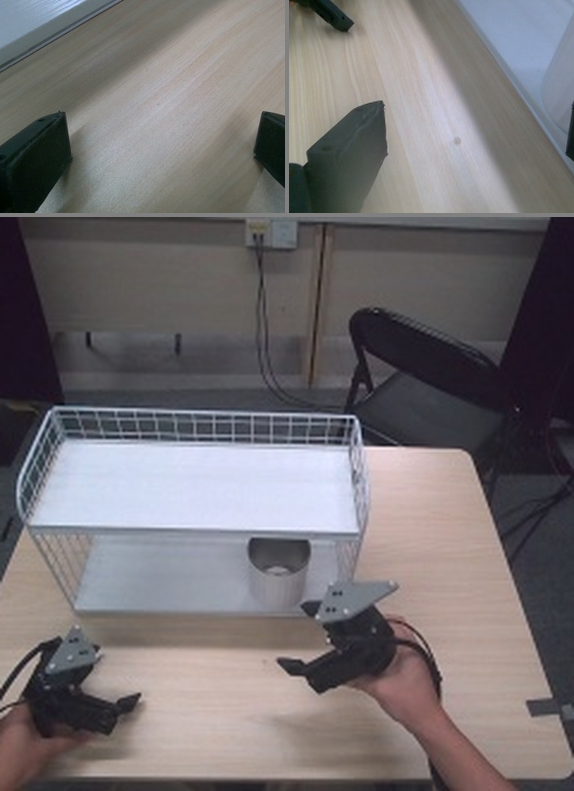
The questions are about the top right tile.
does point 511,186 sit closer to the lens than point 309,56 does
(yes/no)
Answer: yes
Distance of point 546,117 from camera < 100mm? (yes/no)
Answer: no
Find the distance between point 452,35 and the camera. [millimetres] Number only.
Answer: 268
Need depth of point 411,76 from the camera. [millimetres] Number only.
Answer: 238
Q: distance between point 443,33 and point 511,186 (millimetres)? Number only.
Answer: 176
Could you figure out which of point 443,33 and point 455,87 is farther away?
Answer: point 443,33
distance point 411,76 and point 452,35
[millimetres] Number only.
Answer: 73
